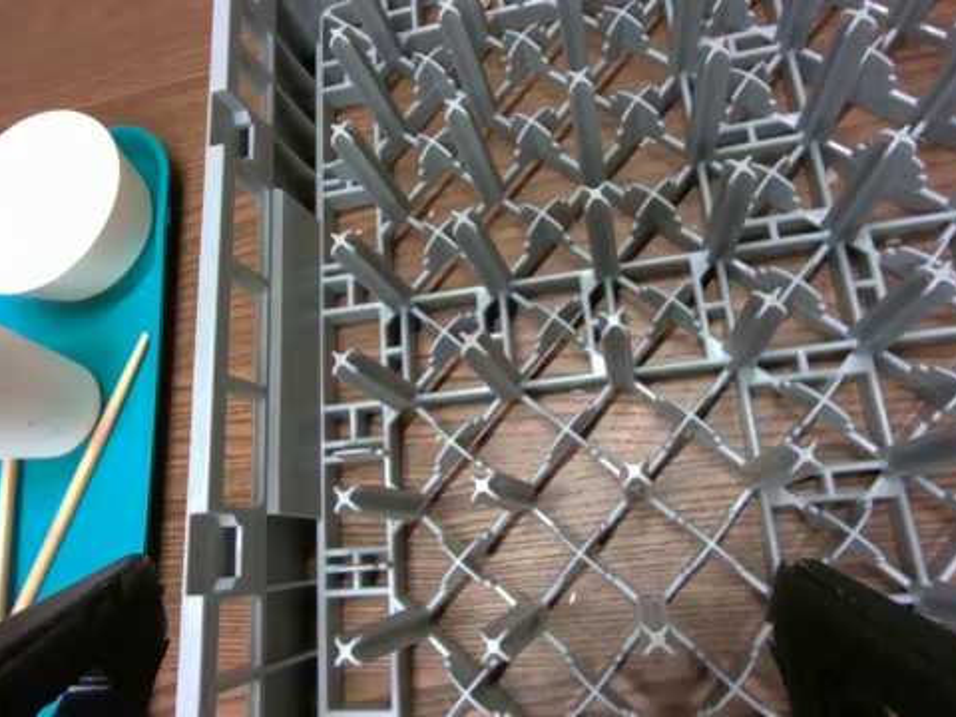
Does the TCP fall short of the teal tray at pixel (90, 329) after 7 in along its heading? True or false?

true

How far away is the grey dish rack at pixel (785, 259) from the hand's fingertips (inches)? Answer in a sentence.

The gap from the gripper tips to the grey dish rack at pixel (785, 259) is around 10.6 in.

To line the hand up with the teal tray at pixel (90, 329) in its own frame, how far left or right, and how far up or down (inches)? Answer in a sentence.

The sideways and vertical offset from the gripper's axis to the teal tray at pixel (90, 329) is 9.4 in to the left and 3.2 in down.

